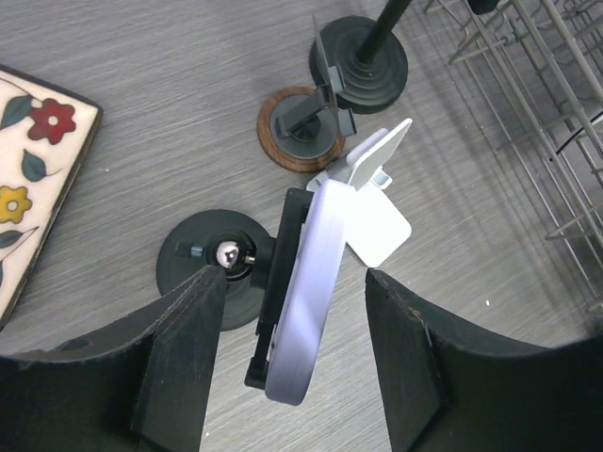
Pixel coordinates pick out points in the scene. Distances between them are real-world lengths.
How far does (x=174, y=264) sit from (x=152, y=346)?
0.865 feet

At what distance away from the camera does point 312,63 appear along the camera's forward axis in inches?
15.58

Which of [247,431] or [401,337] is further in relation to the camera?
[247,431]

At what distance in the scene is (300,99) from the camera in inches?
15.01

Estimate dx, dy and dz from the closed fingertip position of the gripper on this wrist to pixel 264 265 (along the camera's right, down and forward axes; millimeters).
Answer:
(-14, -1, 21)

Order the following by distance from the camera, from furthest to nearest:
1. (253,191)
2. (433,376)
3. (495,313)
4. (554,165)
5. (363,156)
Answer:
(554,165), (495,313), (253,191), (363,156), (433,376)

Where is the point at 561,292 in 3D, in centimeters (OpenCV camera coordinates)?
(29.9, 7.4, 42.3)

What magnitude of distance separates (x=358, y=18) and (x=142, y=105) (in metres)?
0.249

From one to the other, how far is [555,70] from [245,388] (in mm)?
377

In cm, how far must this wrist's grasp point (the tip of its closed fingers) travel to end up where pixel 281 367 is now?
4.7

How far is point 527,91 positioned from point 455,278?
10.05 inches

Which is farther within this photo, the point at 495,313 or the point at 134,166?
the point at 495,313

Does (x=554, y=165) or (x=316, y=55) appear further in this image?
(x=554, y=165)

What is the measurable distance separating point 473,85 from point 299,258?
42.9 cm

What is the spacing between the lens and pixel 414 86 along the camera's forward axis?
425 millimetres

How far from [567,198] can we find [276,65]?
380 mm

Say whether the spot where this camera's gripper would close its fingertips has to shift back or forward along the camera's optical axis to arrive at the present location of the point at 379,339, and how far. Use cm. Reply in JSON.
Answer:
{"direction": "back", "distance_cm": 3.0}

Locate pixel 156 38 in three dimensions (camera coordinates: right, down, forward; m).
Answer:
(-0.147, -0.192, 0.370)

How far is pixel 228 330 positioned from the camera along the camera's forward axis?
0.340m

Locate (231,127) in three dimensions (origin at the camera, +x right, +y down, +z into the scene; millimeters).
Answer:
(-71, -101, 371)

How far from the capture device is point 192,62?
14.70 inches

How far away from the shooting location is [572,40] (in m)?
0.276

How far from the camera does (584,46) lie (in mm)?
468

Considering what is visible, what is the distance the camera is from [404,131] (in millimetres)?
287

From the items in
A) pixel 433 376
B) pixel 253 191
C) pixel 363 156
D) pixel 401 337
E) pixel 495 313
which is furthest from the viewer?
pixel 495 313

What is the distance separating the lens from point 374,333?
4.98 inches

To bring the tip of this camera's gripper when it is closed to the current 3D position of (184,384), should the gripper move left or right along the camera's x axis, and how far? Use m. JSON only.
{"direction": "left", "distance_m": 0.027}
